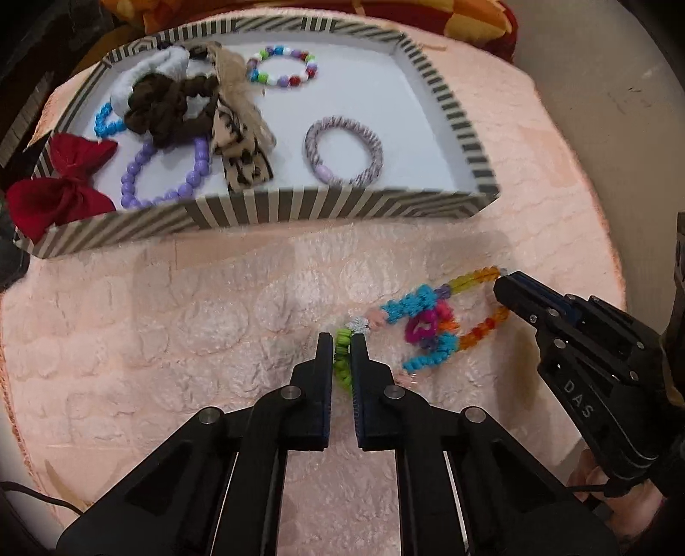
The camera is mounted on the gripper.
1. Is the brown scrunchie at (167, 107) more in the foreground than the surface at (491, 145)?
Yes.
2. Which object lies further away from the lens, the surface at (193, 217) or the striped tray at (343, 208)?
The striped tray at (343, 208).
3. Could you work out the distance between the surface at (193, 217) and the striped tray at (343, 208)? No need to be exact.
8 cm.
